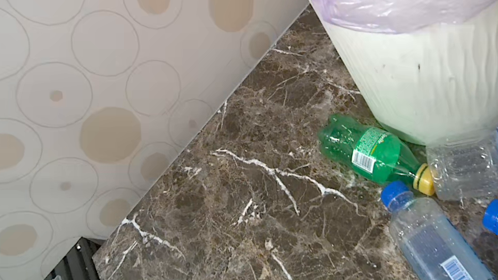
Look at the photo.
- Is the width of the green bottle greater than 1 inch?
= yes
- Versus the green bottle, is the white ribbed bin at 445,75 further right or further left in the image?
= right
- In the image, is the green bottle down or up with respect to the white ribbed bin at 445,75?
= down
